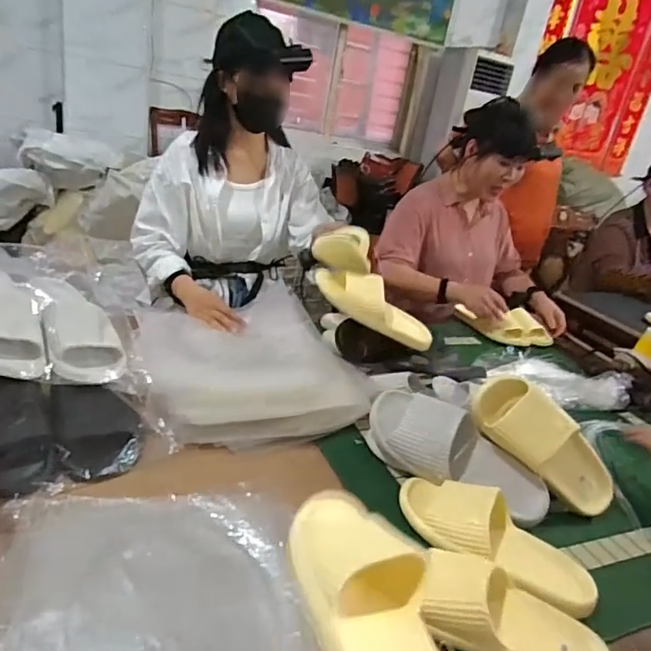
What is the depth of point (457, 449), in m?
0.735
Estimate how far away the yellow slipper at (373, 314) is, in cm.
98.3
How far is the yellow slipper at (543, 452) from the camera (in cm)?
77.9
